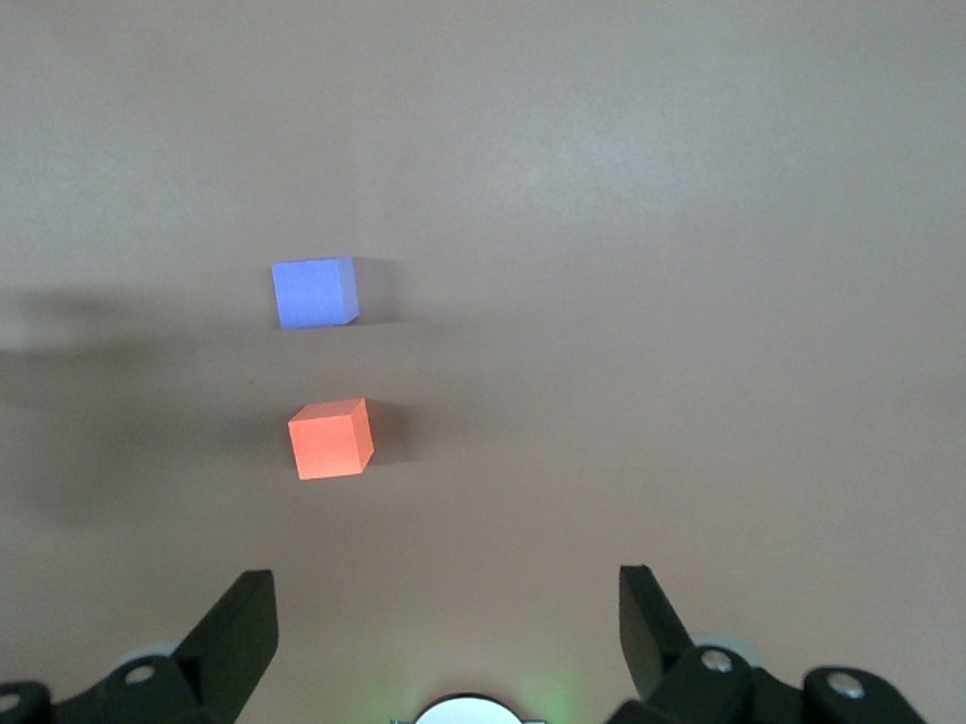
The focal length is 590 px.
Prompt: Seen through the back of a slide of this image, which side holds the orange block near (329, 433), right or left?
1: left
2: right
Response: 2

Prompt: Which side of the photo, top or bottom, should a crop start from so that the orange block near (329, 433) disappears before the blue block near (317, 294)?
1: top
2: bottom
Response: 2

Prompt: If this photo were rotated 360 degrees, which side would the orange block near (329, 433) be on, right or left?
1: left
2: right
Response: 1

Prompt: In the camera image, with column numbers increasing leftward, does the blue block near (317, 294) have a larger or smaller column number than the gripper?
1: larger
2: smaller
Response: 1

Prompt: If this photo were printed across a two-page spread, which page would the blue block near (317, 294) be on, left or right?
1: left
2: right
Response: 1

